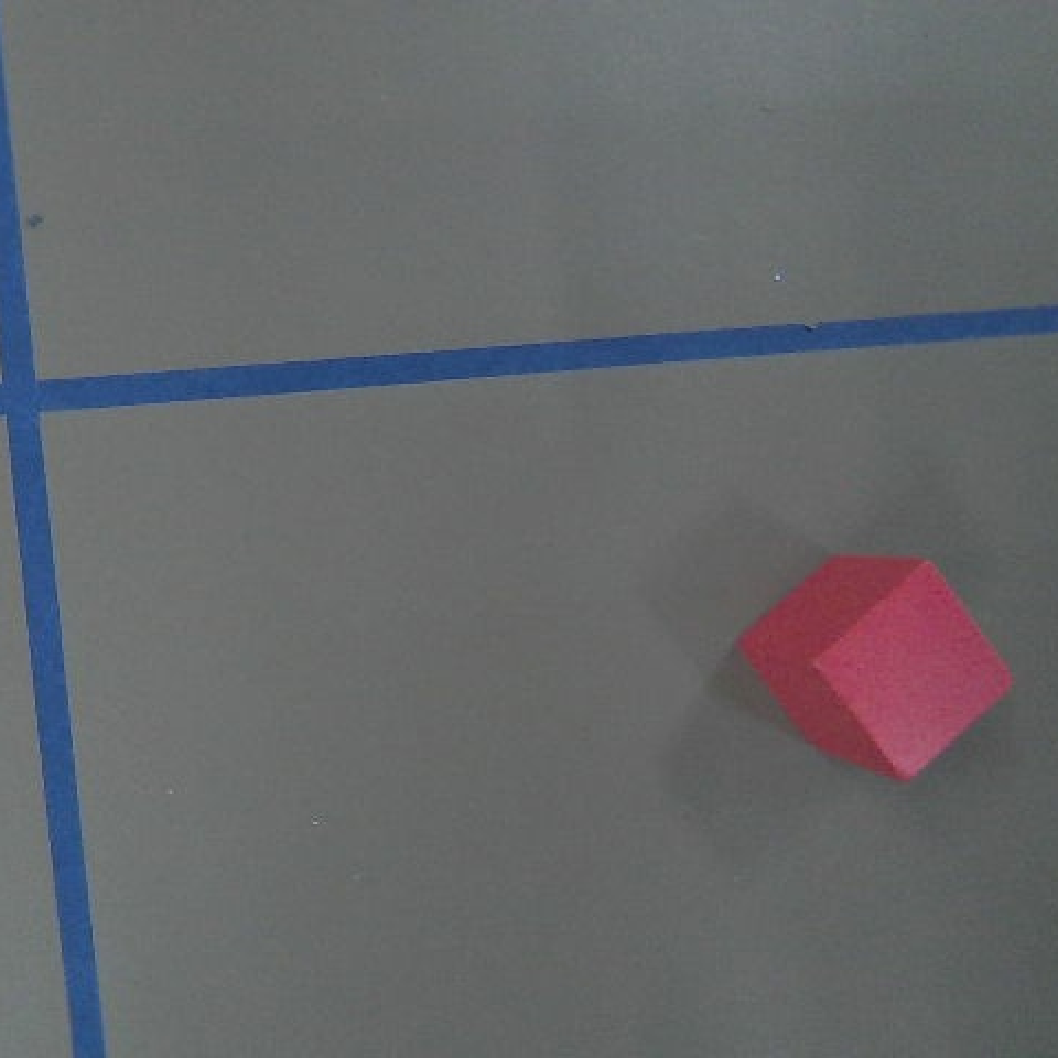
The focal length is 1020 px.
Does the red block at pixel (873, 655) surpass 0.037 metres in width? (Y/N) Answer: Y.
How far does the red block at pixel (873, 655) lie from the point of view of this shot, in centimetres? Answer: Somewhere near 31 centimetres.
